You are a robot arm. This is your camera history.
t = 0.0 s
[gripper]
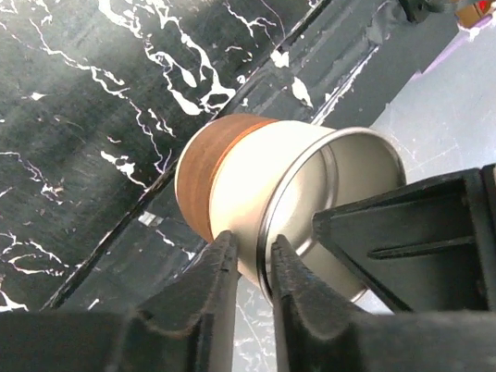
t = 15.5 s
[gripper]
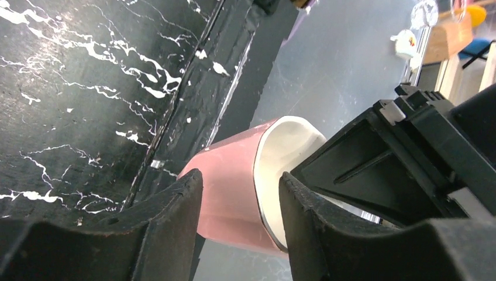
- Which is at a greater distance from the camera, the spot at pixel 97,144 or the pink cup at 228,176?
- The spot at pixel 97,144
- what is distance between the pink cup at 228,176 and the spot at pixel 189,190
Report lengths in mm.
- 44 mm
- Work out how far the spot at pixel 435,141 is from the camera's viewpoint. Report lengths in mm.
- 103 mm
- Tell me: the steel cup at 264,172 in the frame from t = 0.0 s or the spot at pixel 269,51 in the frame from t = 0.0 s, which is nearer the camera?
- The steel cup at 264,172 in the frame from t = 0.0 s
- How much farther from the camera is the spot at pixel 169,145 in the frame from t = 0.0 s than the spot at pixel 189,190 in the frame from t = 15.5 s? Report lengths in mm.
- 193 mm
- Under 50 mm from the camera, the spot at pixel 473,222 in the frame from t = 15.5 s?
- Yep
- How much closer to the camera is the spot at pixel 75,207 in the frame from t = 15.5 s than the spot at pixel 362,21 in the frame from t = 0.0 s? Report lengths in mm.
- 64 mm
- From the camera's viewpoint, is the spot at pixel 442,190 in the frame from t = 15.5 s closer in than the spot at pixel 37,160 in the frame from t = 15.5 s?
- Yep
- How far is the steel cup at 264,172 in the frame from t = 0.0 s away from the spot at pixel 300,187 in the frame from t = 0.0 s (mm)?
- 46 mm
